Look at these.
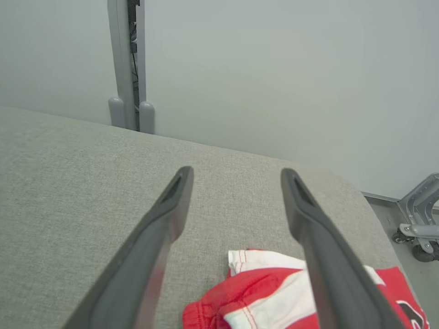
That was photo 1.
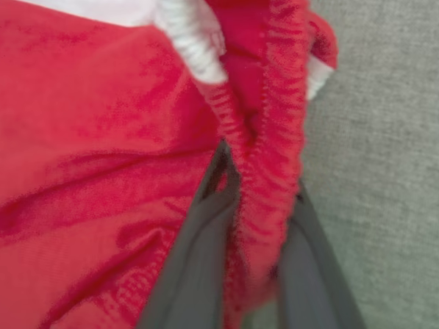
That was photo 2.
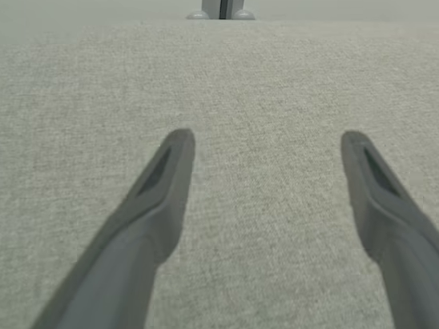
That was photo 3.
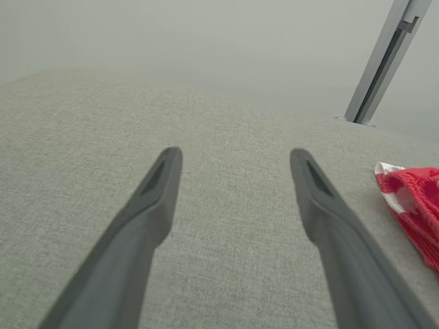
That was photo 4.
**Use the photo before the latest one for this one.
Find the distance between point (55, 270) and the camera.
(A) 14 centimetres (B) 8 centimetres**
A

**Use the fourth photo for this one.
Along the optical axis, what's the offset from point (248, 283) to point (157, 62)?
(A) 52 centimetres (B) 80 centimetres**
A

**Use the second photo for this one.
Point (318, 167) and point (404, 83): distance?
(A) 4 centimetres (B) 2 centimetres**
A

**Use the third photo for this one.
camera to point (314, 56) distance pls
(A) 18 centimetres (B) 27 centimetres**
B

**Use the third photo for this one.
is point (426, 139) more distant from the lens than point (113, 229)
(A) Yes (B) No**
A

